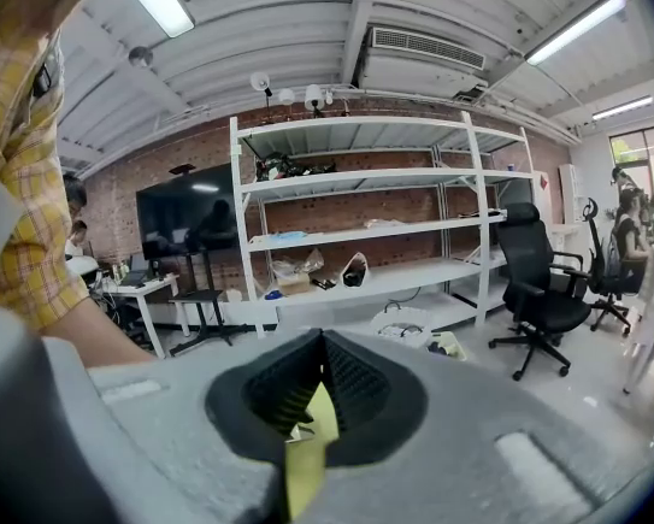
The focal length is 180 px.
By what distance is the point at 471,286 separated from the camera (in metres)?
1.993

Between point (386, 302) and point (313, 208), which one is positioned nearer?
point (313, 208)

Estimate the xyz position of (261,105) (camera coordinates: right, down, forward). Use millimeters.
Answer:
(-707, -1703, 1506)

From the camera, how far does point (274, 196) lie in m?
1.615

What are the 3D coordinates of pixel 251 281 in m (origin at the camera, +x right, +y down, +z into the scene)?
(-0.548, 0.147, 1.266)

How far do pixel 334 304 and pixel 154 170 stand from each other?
280.7cm

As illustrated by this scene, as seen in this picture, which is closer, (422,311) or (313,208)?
(422,311)

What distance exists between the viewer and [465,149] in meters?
1.710

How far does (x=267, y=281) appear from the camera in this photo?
196.7 centimetres

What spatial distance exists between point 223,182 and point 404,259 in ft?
6.530

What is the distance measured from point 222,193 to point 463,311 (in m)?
2.469

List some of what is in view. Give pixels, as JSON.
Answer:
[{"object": "office chair", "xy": [537, 280]}]

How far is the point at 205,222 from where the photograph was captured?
1.357 metres

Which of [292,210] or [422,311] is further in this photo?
[292,210]

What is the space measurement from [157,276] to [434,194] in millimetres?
3382

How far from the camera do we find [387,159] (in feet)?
5.707

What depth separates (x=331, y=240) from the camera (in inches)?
49.65

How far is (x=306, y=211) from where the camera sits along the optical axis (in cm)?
182.4
